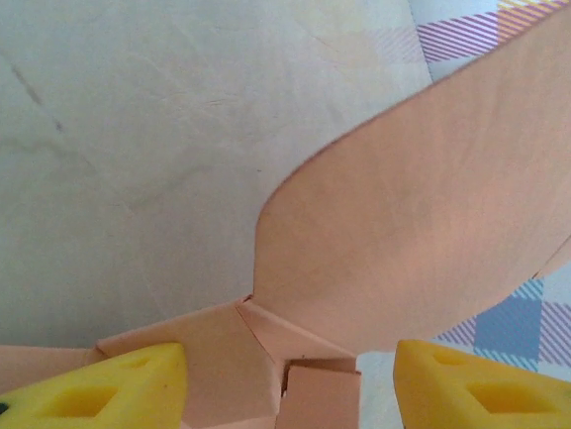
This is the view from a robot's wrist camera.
What's the depth to the spot at (62, 23) (cm)? 9.8 centimetres
is the camera less than 20 centimetres away from the spot at (81, 375)
(yes/no) Yes
What depth does the camera see the spot at (518, 361) at (cm)? 57.7 centimetres
In this picture, how far from the camera is the spot at (322, 132) (cm)? 23.7 centimetres
